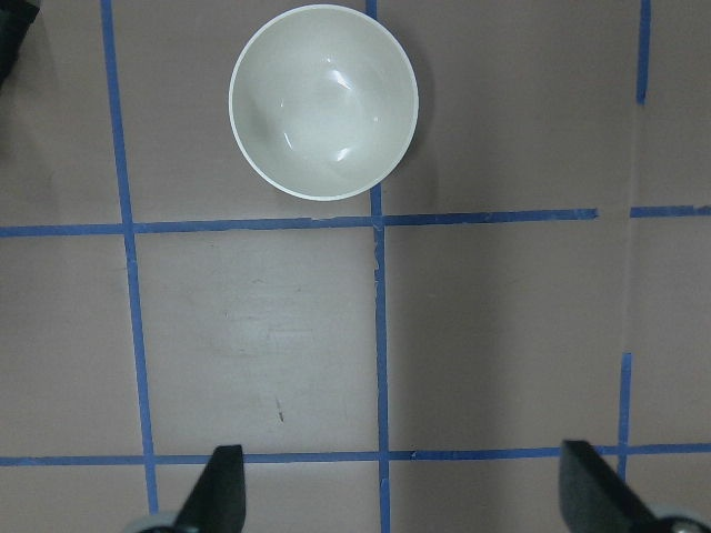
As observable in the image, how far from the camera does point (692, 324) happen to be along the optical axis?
0.498 meters

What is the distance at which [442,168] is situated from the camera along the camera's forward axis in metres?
0.481

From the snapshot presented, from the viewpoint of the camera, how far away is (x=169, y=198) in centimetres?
49.0

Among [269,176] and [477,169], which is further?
[477,169]

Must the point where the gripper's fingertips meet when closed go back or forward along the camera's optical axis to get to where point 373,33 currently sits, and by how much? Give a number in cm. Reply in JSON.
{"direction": "forward", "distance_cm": 25.1}

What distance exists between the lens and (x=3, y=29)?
1.465ft

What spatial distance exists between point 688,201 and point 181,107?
480 millimetres

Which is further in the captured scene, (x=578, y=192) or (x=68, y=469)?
(x=68, y=469)

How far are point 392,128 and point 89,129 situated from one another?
28.3 centimetres

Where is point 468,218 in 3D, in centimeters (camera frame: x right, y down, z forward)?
(10.4, -4.8, 48.6)

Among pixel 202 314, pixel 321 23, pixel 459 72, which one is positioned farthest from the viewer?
pixel 202 314

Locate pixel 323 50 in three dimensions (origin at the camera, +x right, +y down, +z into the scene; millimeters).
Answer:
(-30, -188, 444)

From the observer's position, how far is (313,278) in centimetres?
49.9

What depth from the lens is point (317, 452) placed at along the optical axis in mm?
526

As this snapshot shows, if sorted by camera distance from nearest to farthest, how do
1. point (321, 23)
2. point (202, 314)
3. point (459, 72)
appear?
point (321, 23) → point (459, 72) → point (202, 314)

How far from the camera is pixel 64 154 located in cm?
48.5

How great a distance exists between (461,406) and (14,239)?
467mm

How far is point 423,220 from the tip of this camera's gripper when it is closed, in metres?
0.348

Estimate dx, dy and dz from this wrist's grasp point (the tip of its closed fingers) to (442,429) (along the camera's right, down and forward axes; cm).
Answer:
(7.2, 10.4, 35.9)

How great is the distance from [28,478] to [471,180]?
1.789ft

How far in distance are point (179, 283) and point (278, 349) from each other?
115 mm

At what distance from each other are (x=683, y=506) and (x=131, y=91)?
26.88 inches

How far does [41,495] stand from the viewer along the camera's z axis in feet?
1.767

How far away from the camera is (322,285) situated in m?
0.500

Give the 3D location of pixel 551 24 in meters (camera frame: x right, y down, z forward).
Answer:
(0.172, -0.218, 0.459)

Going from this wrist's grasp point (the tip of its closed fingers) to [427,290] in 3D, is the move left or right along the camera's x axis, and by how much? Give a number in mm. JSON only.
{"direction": "right", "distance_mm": 54}
